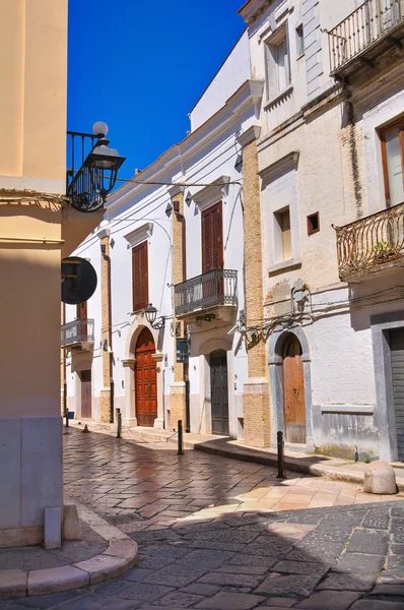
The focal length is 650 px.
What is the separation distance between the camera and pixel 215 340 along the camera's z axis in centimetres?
1786

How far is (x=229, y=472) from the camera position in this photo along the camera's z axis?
11961 millimetres

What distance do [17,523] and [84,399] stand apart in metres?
22.6

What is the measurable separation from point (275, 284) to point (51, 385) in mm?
9422

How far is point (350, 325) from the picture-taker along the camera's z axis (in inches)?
492

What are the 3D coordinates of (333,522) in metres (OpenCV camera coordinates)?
(1.45, 2.39, 7.22)

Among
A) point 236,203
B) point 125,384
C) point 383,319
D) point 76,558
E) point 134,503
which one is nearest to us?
point 76,558

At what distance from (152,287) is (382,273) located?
11.8 metres

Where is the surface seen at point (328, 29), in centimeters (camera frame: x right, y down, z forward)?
(260, -565, 1347)

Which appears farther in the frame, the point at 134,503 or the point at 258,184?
the point at 258,184

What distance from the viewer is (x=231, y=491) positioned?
9.79 metres

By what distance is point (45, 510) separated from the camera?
5.97m

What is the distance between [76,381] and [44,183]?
23047mm

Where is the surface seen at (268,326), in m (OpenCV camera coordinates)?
(1.54, 0.51, 15.17)

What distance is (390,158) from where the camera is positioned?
11.9 metres

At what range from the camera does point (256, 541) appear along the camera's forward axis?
6.53 metres

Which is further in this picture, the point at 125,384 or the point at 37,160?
the point at 125,384

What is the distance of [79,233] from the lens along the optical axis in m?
7.36

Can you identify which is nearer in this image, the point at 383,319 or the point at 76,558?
the point at 76,558

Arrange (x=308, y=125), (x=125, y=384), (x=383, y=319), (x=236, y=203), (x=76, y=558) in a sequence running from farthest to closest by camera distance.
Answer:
(x=125, y=384) > (x=236, y=203) > (x=308, y=125) > (x=383, y=319) > (x=76, y=558)

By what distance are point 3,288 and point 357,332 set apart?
780 cm

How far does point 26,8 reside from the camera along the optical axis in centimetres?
668

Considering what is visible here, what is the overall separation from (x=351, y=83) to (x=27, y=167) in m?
8.11
